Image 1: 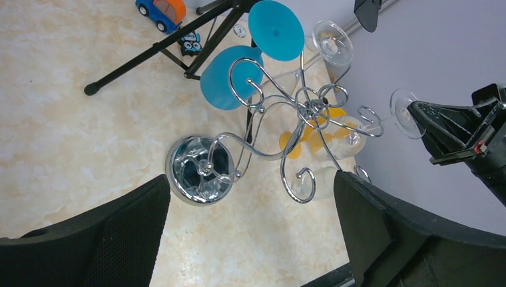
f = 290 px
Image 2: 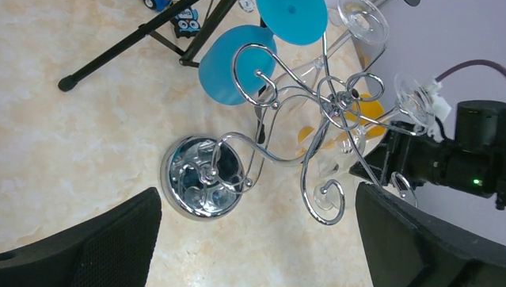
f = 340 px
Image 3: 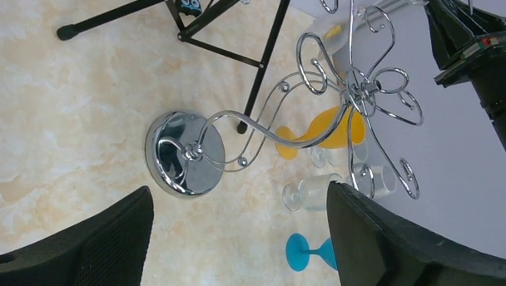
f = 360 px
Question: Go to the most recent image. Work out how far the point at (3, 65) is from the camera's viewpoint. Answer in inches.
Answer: 17.1 in

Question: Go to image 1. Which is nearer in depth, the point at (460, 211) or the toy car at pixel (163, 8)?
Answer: The toy car at pixel (163, 8)

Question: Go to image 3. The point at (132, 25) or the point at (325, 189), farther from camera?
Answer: The point at (325, 189)

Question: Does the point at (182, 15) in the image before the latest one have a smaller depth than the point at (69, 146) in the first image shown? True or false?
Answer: False

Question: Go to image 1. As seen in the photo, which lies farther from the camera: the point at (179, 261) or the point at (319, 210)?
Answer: The point at (319, 210)

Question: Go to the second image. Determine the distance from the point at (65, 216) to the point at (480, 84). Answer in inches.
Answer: 33.7 in

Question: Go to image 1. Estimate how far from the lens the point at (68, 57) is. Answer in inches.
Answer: 20.3 in

